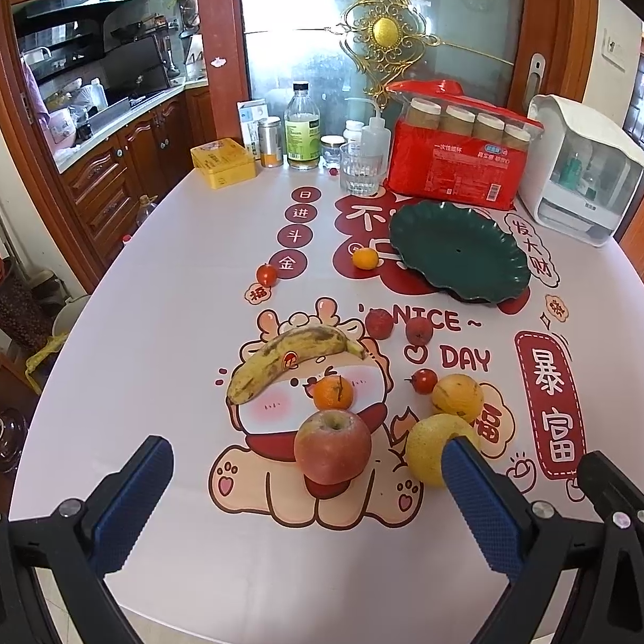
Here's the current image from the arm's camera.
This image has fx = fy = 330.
From the image, the width of the round red apple at (x=333, y=441) is estimated at seven centimetres.
The camera is separated from the round red apple at (x=333, y=441) by twenty-six centimetres.
Comparing the cherry tomato at (x=266, y=274) with the banana at (x=301, y=343), the nearer to the camera is the banana.
